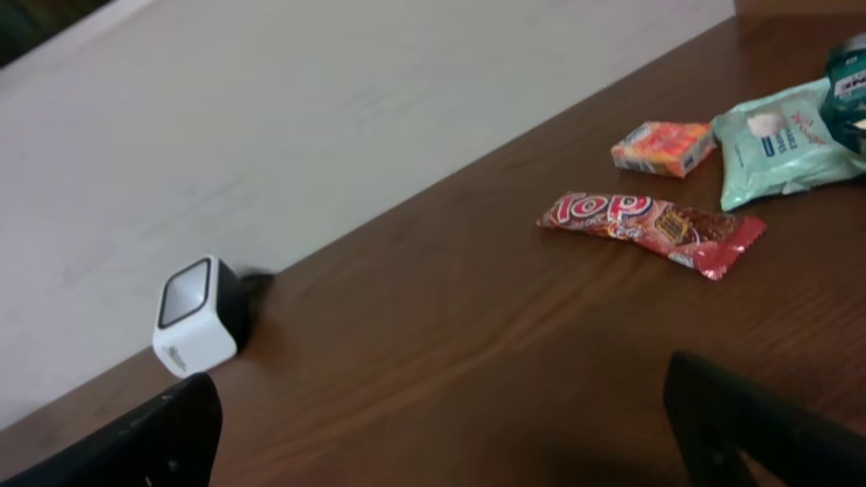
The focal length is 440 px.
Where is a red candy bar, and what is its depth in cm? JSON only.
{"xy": [701, 238], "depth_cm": 29.4}
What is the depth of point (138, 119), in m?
0.498
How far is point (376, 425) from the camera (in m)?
0.319
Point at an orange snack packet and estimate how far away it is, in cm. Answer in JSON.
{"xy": [666, 148], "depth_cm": 37.8}
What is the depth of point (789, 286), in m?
0.255
